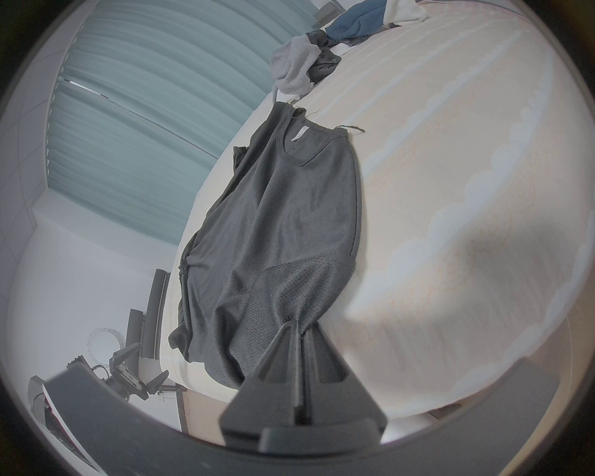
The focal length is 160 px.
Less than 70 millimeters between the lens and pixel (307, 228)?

no

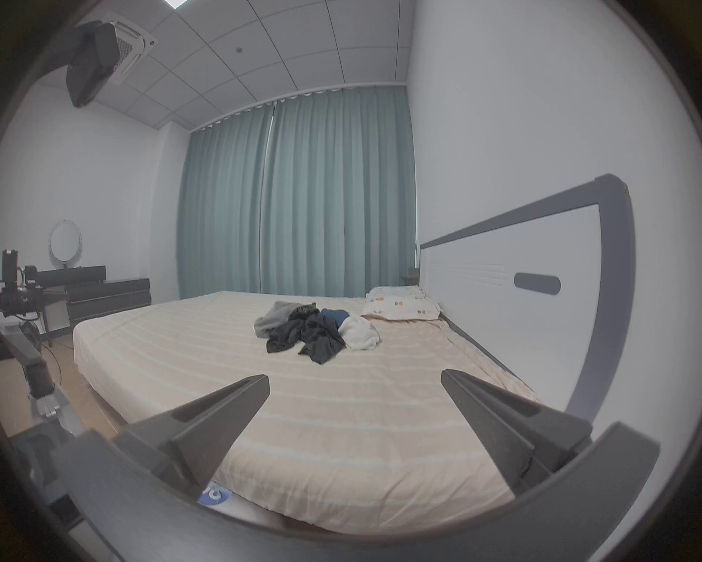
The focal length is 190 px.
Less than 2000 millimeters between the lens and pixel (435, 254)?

yes

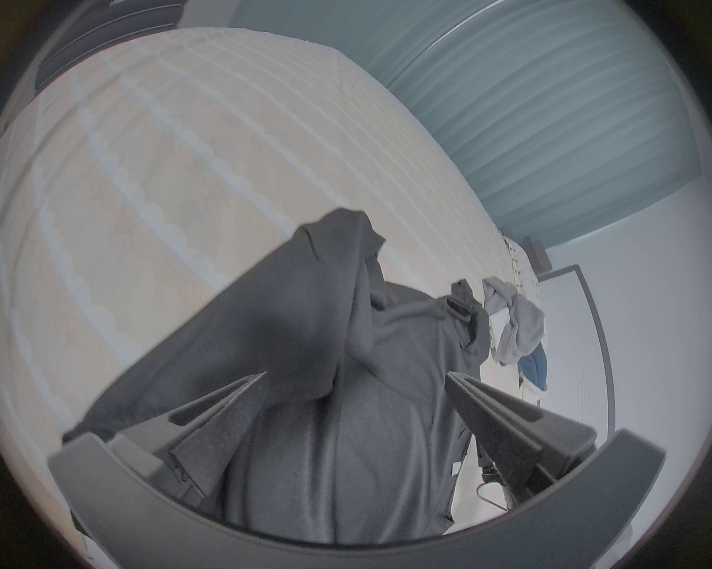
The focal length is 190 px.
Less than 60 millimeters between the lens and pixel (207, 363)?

no

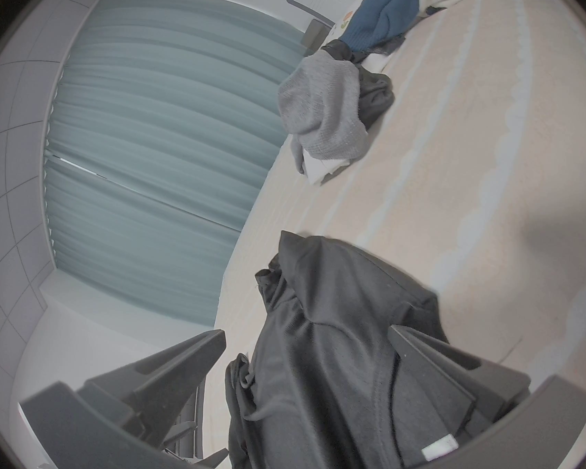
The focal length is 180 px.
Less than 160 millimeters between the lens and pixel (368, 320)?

yes

